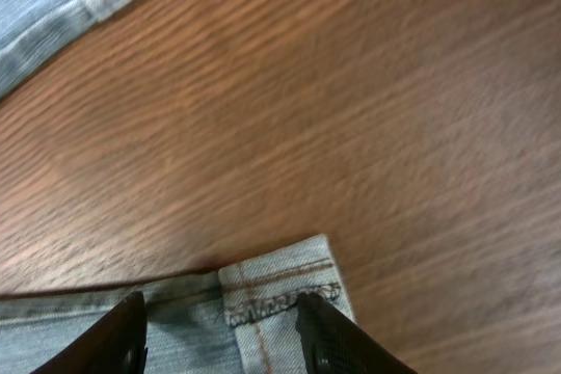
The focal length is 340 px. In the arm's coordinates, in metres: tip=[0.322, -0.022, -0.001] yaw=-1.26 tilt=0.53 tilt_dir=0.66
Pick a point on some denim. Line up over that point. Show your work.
Denim: pixel (221, 313)
Where the gripper would land: (238, 298)
Offset right in the image ≈ -0.006 m
Offset up in the image ≈ -0.005 m
Image right, in the arm's axes = (cos(yaw), sin(yaw)) = (cos(-1.26), sin(-1.26)) = (0.306, -0.952)
Image up, in the arm's axes = (-sin(yaw), cos(yaw)) = (0.952, 0.306)
Move = offset right × image right + offset up × image up = -0.006 × (0.306, -0.952) + (-0.005) × (0.952, 0.306) = (-0.007, 0.004) m
Goal = tip + move = (0.322, -0.022) + (-0.007, 0.004) = (0.315, -0.018) m
Distance to move = √((-0.007)² + 0.004²) = 0.008 m
Lined up before the move (within 0.02 m)? 0.008 < 0.02, so yes
